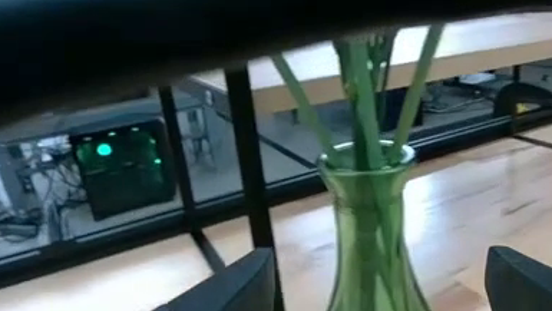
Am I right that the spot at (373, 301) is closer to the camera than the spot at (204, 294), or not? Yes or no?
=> No.
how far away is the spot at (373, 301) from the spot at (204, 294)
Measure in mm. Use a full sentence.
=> distance from the spot at (204, 294) to the spot at (373, 301) is roughly 105 mm
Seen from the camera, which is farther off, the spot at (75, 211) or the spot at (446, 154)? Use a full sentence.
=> Out of the spot at (75, 211) and the spot at (446, 154), the one further from the camera is the spot at (75, 211).
